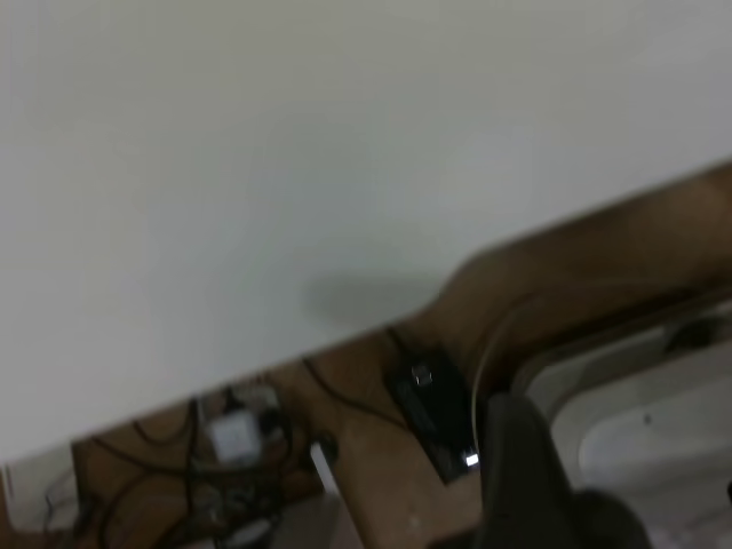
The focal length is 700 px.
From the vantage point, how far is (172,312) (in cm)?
46.1

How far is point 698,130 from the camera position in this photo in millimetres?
439

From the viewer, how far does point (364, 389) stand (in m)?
1.348

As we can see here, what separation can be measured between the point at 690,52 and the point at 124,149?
36.2 cm

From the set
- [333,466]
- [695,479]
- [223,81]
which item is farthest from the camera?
[333,466]

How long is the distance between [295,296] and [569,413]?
40.4 centimetres

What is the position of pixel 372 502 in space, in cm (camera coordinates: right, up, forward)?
(-0.3, -42.8, 136.6)

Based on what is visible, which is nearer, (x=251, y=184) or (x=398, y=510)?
(x=251, y=184)

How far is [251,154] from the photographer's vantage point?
0.454 m

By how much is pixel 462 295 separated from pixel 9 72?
931 mm

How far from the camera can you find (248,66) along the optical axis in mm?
452

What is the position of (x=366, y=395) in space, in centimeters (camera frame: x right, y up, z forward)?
(-1.4, -21.7, 134.8)

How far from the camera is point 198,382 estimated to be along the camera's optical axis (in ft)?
1.518

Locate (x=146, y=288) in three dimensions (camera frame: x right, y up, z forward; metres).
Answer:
(-0.148, -0.004, 0.461)

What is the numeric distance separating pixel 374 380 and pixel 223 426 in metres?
0.294

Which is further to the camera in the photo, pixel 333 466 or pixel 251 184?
pixel 333 466

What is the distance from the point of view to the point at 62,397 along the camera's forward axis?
466 millimetres

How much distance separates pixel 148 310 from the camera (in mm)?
461

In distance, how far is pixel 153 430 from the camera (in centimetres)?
138.3

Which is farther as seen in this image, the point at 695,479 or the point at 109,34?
the point at 695,479

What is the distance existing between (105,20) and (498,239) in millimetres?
289

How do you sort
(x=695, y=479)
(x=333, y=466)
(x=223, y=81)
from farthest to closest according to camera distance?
(x=333, y=466) → (x=695, y=479) → (x=223, y=81)

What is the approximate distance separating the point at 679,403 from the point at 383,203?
1.471ft
